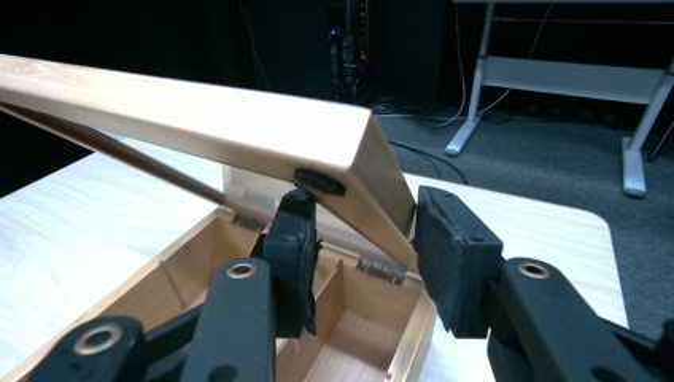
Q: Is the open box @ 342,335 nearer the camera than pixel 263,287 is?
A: Nope
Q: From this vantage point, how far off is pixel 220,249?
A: Around 34.4 cm
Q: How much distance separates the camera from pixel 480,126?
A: Around 205.0 cm
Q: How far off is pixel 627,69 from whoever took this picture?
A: Around 152.9 cm
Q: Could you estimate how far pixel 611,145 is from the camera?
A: Around 179.3 cm
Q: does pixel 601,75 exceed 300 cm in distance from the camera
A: Nope
